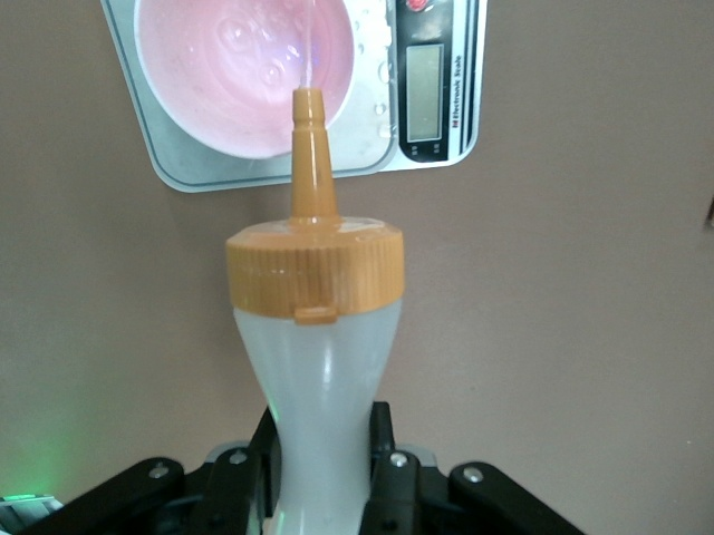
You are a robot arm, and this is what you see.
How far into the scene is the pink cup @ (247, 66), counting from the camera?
7.7 inches.
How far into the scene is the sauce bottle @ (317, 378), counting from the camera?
4.2 inches.
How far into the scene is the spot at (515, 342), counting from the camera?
15.5 inches.
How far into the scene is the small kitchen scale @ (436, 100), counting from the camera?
10.4 inches.
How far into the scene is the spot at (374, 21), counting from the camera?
9.0 inches.
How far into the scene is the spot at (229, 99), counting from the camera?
7.4 inches.
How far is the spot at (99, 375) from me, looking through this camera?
14.6 inches.
